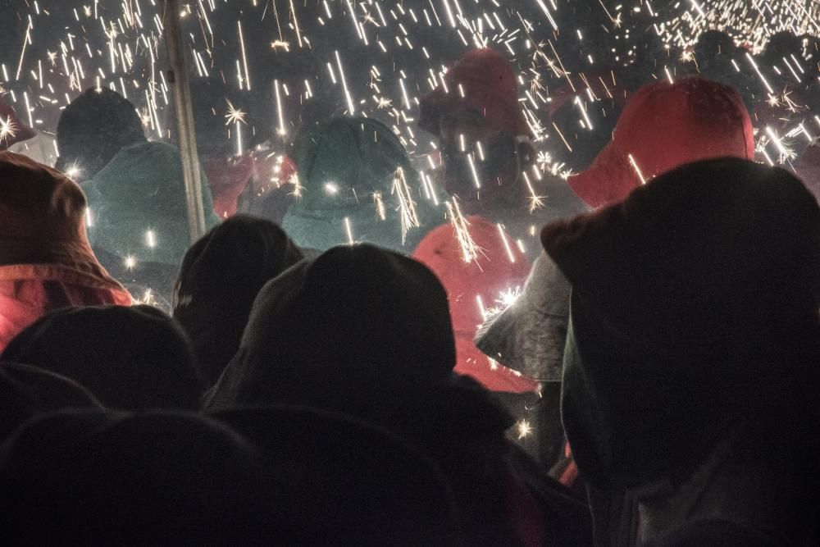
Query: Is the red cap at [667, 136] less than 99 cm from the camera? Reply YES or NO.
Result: NO
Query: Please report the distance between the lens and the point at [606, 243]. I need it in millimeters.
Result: around 828 mm
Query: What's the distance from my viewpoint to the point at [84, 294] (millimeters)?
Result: around 1075 mm
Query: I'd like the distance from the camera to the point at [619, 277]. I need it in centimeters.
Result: around 82 cm
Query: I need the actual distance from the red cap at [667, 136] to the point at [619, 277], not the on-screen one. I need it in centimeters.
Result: around 65 cm
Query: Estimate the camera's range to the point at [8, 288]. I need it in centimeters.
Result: around 104 cm
